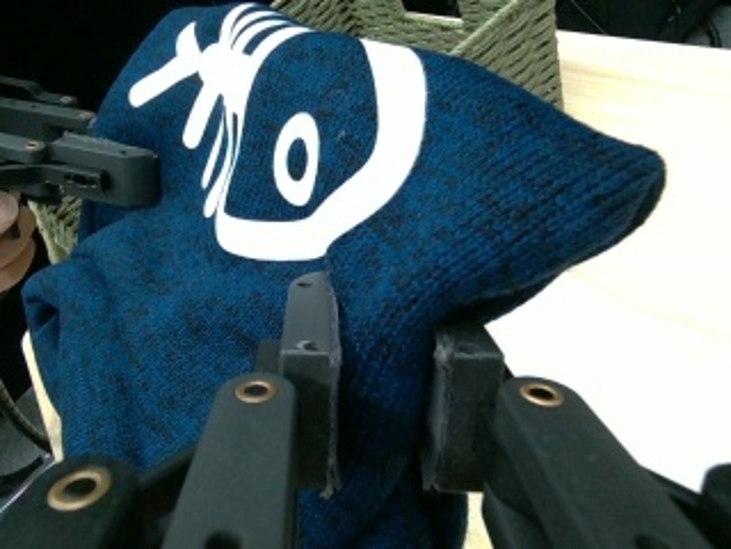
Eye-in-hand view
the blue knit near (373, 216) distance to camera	9 centimeters.
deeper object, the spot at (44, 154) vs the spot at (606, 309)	The spot at (606, 309).
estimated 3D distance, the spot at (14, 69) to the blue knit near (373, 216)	90 centimeters.
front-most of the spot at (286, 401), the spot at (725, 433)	The spot at (286, 401).
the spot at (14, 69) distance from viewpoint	73 centimeters.
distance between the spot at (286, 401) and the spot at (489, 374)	3 centimeters.
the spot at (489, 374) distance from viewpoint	8 centimeters.
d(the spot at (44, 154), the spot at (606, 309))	31 centimeters.
